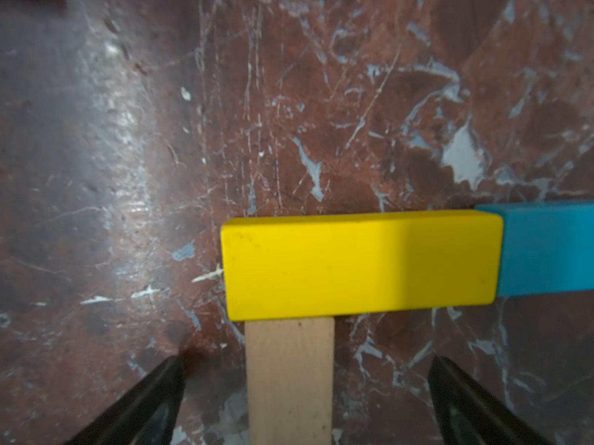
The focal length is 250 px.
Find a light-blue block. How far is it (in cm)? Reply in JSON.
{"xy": [584, 244], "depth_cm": 8.6}
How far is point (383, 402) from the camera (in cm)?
10.9
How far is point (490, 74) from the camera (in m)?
0.088
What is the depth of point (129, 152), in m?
0.083
